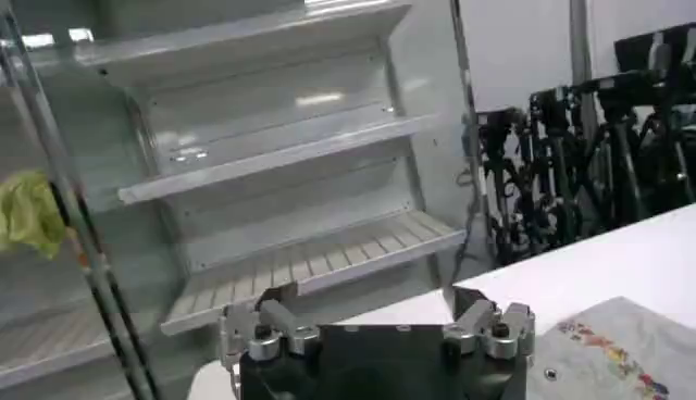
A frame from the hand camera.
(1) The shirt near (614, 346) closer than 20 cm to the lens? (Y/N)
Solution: N
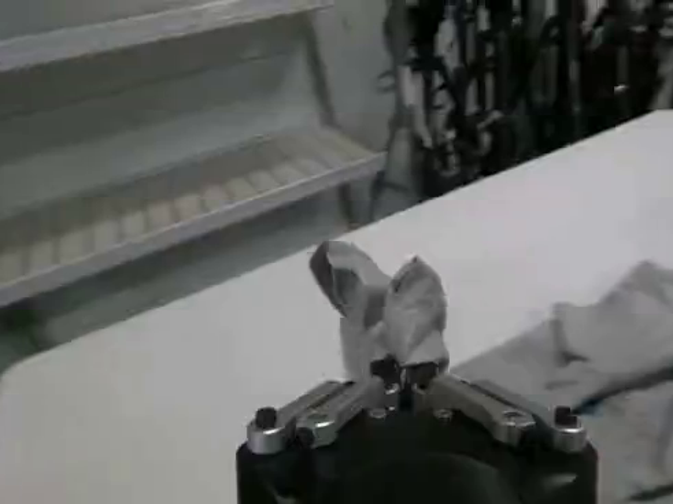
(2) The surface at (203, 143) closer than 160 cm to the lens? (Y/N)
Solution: Y
